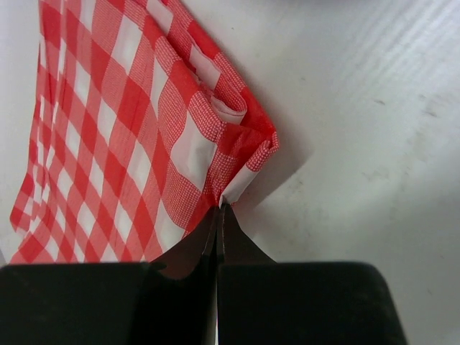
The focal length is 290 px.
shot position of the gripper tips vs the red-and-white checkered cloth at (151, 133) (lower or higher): Lower.
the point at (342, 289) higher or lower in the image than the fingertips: Lower.
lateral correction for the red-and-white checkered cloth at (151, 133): Left 5 centimeters.
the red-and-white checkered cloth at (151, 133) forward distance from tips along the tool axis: 6 centimeters.
